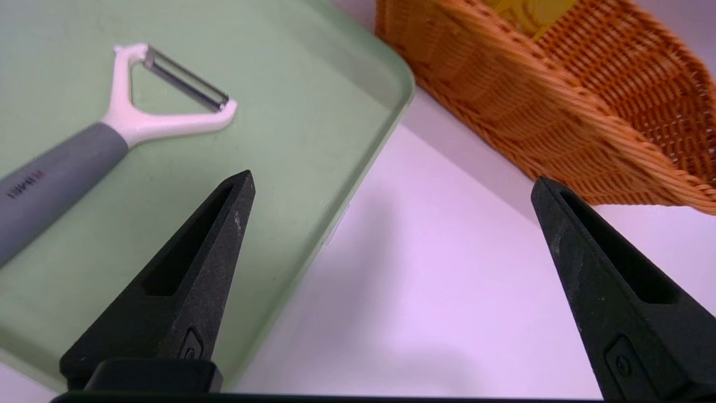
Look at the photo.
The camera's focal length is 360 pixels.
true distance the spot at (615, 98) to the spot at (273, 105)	32.3 cm
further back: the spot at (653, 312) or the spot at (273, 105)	The spot at (273, 105)
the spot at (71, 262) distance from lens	15.0 cm
